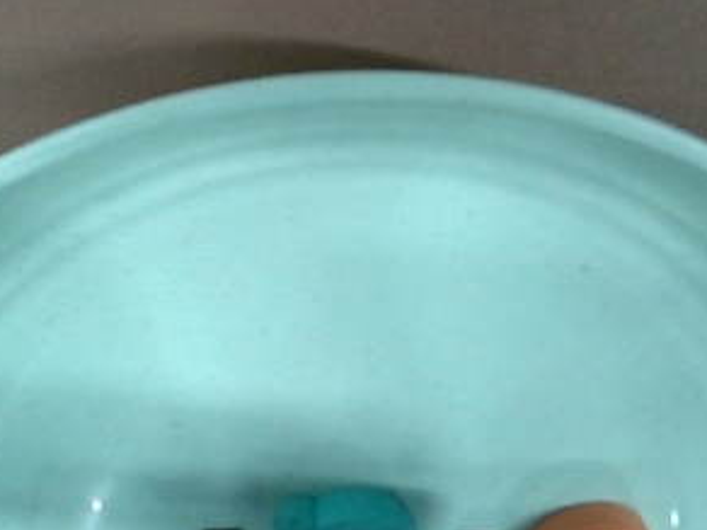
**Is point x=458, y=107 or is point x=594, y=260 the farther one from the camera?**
Point x=594, y=260.

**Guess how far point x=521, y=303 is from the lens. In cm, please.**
15 cm.

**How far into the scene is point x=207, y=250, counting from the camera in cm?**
14 cm.

